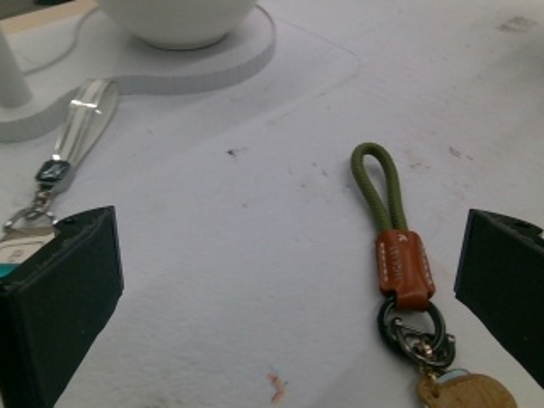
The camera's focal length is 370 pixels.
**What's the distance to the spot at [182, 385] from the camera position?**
14cm.

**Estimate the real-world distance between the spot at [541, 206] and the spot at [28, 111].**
32cm.

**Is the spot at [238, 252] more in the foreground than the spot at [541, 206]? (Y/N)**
Y.

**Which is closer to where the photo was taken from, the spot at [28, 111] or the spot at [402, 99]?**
The spot at [28, 111].

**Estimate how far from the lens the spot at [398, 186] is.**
21cm.

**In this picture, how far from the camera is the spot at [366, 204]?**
21cm.

